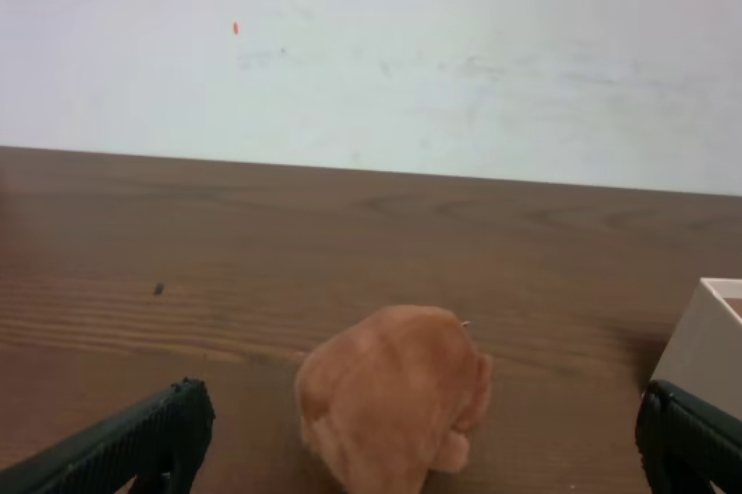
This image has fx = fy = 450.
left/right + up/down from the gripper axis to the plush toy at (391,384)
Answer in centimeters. The gripper should go 1 centimeter left and 8 centimeters down.
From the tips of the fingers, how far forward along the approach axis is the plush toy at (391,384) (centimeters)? Approx. 9 centimeters.
